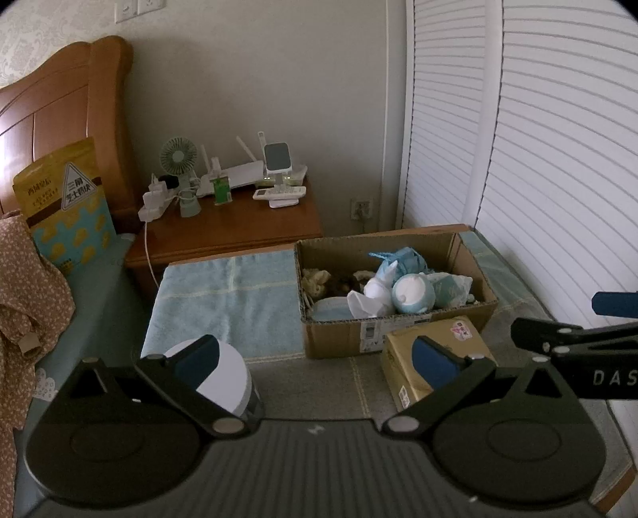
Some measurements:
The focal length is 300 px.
### Is the point at [544, 218] nearer than 6 inches to the camera or not? (yes/no)
no

### Now determine: the point at [115, 94] or the point at [357, 51], which is farther from the camera?
the point at [357, 51]

### Need depth of the point at [221, 27] from the camera.
24.5 inches

### Distance from camera: which is greater, the point at [209, 350] or the point at [446, 390]?
the point at [209, 350]

### In this picture, how far from the camera is the point at [288, 387]?
11.7 inches

